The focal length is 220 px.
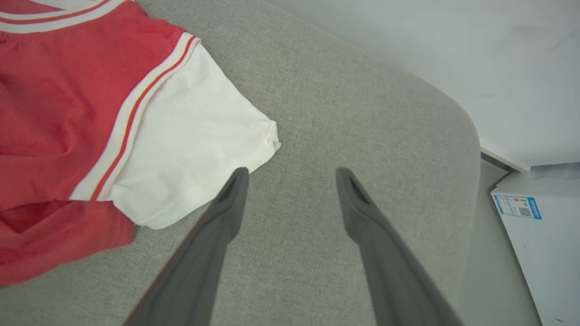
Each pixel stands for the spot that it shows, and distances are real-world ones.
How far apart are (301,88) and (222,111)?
84 mm

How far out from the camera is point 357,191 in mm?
89

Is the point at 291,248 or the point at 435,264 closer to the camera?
the point at 291,248

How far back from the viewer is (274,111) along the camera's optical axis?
0.708 feet

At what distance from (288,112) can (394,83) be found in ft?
0.482

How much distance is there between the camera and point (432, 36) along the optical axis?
1.245 feet

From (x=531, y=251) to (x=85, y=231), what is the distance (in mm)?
1068

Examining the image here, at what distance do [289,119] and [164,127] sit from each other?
112 millimetres

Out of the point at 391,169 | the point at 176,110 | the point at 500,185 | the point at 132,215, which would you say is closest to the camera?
the point at 132,215

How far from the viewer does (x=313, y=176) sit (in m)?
0.216

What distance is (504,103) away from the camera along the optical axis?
0.463 m

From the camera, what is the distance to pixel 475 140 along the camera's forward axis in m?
0.300

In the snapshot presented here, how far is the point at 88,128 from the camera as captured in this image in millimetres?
167

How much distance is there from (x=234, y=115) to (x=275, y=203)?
0.291 ft

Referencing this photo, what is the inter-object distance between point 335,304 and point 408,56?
459 millimetres

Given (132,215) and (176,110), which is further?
(176,110)

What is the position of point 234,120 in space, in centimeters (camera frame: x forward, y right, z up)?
(20.2, -5.0, 3.8)

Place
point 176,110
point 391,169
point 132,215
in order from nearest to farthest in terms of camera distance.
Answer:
point 132,215, point 176,110, point 391,169

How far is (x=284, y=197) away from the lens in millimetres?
206

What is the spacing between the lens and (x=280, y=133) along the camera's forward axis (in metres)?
0.214

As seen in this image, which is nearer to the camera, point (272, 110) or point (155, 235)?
point (155, 235)

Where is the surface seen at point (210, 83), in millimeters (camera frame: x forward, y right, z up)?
(199, -72, 70)

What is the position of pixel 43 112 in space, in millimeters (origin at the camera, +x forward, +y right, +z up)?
(166, -196, 39)
